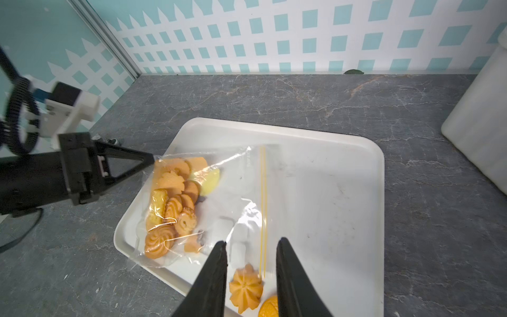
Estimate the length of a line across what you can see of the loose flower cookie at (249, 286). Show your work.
Actual span ≈ 3.9 cm
Edge pixels: (230, 293), (262, 283)
Apparent span = √((262 − 230)² + (293 − 283)²) = 34 px
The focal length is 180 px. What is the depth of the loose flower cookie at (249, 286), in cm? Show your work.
Depth = focal length × actual span ÷ apparent span = 180 × 3.9 ÷ 34 = 20.6 cm
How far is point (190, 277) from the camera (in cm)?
24.5
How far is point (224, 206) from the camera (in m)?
0.287
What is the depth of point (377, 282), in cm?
18.8
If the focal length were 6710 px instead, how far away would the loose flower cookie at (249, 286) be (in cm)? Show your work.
Depth = focal length × actual span ÷ apparent span = 6710 × 3.9 ÷ 34 = 769.7 cm
